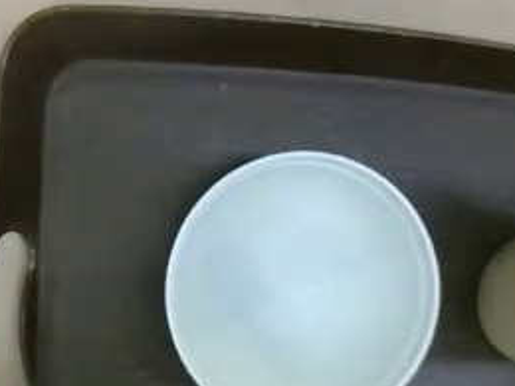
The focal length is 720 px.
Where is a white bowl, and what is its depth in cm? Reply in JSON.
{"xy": [304, 270], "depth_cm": 33.6}
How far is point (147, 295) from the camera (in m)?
0.335
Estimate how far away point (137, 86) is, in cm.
32.7
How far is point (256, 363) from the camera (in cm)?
33.0
